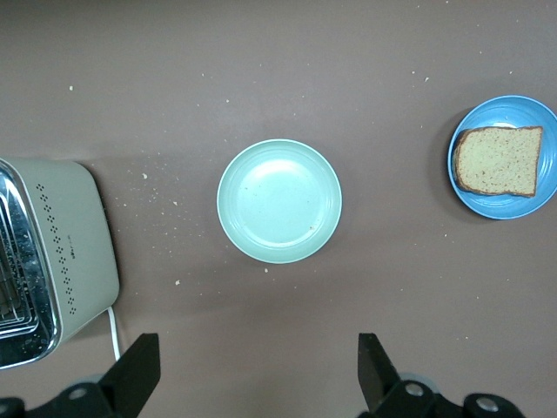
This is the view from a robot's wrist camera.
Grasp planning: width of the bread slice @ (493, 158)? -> 13.8 centimeters
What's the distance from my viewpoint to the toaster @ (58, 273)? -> 40.3 centimeters
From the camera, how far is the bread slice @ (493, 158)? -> 54.1 centimeters
